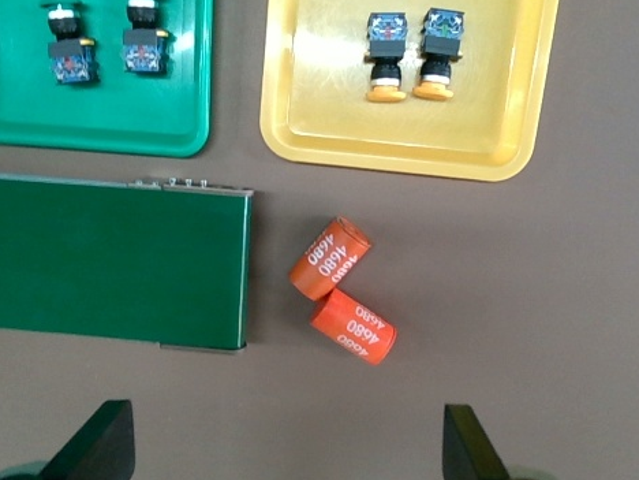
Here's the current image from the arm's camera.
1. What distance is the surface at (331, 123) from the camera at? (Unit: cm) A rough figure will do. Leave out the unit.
53
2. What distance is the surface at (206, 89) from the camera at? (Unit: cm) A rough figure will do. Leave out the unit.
51
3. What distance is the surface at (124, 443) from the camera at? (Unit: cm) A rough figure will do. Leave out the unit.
15
